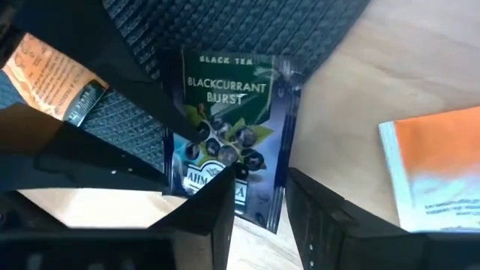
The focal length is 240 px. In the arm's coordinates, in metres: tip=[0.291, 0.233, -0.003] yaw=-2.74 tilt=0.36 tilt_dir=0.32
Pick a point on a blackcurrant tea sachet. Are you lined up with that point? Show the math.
Blackcurrant tea sachet: pixel (235, 90)
Spot straight below the gripper: (262, 176)
Error right in the picture ≈ -0.015 m
Error up in the picture ≈ 0.037 m
Picture right, in the arm's axes = (cos(yaw), sin(yaw)) = (cos(-2.74), sin(-2.74)) = (-0.920, -0.391)
Picture up, in the arm's axes = (-sin(yaw), cos(yaw)) = (0.391, -0.920)
Move = error right · picture right + error up · picture up = -0.015 · (-0.920, -0.391) + 0.037 · (0.391, -0.920) = (0.028, -0.028) m
Target = tip + move = (0.291, 0.233) + (0.028, -0.028) = (0.319, 0.205) m
Length of the move = √(0.028² + (-0.028)²) = 0.040 m
Lined up (within 0.02 m)? 0.040 ≥ 0.02, so no
